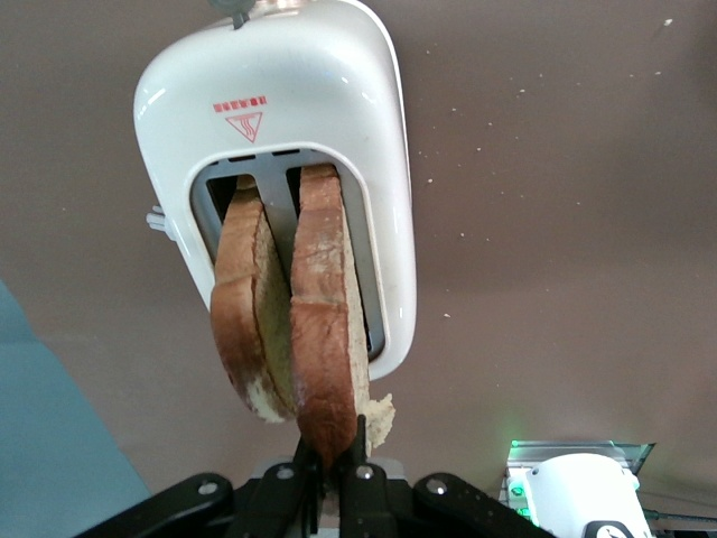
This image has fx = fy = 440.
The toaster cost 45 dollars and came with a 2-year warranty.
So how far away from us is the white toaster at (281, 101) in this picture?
It's roughly 188 millimetres from the lens.
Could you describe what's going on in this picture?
A white toaster sits on a brown surface with bread sticking out of its slots, and a black gripper is right up against one of the pieces. Crumbs are scattered over the surface, a blue area shows at the left, and a white device with a green glow is at the lower right.
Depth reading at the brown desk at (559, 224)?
Maybe 403 millimetres.
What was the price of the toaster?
The toaster cost 45 dollars.
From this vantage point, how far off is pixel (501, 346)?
Roughly 497 millimetres from the viewpoint.
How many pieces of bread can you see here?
There are two pieces of bread.
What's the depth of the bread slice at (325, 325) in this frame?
The camera is 133 millimetres from the bread slice at (325, 325).
